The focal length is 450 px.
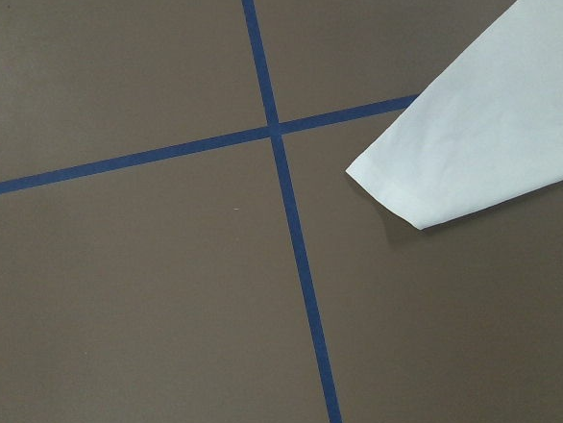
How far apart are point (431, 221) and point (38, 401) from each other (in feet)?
1.19

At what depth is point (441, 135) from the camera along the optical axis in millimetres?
380

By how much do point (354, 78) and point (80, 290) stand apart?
11.73 inches

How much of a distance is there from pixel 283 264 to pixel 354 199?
0.08m

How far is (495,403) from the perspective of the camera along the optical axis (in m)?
0.37

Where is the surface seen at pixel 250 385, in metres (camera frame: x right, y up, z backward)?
(-0.026, -0.146, -0.374)

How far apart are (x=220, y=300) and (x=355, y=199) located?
0.14 meters

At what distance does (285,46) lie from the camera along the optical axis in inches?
15.28

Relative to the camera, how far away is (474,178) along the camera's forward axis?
1.231 ft

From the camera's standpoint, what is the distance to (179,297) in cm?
37.9

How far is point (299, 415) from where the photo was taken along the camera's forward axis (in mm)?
372

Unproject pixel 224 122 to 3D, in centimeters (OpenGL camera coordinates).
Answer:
(-4.9, 7.7, -38.6)

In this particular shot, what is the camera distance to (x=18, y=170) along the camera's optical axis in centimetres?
38.8

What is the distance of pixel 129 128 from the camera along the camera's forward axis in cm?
38.7

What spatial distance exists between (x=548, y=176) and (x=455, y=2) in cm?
16.9

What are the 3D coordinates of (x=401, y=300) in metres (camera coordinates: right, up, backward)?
(0.100, -0.074, -0.375)

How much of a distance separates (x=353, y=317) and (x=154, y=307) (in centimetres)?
16.8

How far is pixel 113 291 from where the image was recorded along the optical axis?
0.38 m
